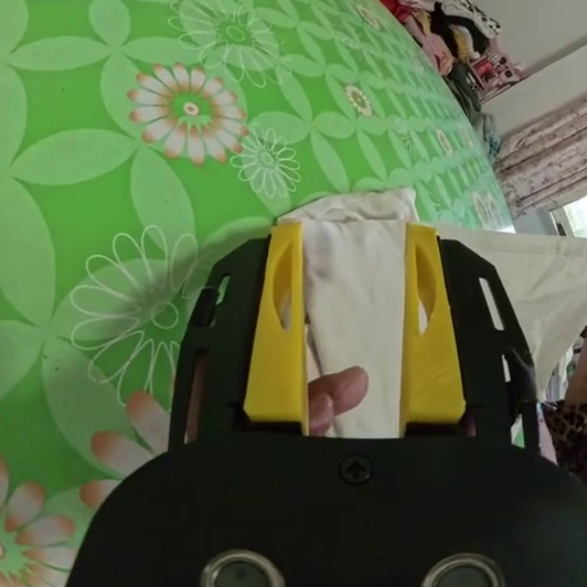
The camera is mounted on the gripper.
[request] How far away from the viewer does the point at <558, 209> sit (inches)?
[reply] approximately 69.5 inches
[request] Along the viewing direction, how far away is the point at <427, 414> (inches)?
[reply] approximately 2.5 inches
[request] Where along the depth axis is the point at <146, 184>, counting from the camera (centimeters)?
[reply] approximately 15.8 centimeters
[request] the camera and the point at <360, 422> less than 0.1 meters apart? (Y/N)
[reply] N
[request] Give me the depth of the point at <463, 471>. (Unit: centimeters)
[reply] approximately 4.7 centimeters
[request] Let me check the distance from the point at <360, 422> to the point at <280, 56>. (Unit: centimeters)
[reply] approximately 33.6 centimeters
